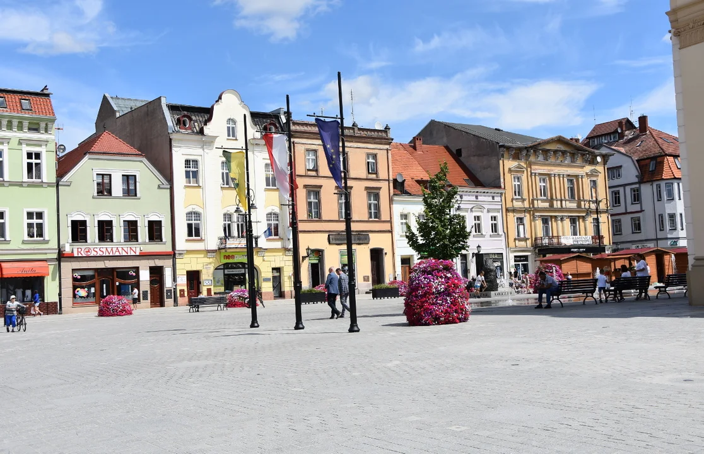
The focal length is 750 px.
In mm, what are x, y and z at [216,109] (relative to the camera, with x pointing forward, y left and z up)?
(53594, 9627, 8370)

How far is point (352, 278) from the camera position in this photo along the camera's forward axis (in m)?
20.2

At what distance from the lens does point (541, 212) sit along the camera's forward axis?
222ft

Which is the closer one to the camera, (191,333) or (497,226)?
(191,333)

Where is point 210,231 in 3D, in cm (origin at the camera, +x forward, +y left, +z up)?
(5188, 975, -33)

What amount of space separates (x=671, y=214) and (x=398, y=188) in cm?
3046

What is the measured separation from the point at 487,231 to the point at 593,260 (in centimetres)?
2283

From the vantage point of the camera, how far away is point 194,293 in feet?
167

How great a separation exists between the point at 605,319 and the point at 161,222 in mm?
36304

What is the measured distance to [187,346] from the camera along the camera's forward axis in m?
18.7

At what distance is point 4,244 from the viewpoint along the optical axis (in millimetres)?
44344

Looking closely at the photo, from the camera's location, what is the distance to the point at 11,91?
4566 cm

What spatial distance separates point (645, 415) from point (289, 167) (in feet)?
55.8

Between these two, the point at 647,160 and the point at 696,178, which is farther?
the point at 647,160

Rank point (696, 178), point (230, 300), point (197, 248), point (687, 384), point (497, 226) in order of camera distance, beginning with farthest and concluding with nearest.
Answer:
point (497, 226) > point (197, 248) > point (230, 300) > point (696, 178) > point (687, 384)

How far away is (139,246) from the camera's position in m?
48.9

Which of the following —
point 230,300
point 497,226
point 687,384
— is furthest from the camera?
point 497,226

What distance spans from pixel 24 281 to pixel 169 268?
8969 millimetres

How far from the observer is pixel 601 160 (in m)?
73.9

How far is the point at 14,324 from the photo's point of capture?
1179 inches

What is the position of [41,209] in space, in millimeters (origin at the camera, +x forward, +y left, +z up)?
(45688, 18805, 1090)

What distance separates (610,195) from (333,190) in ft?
117
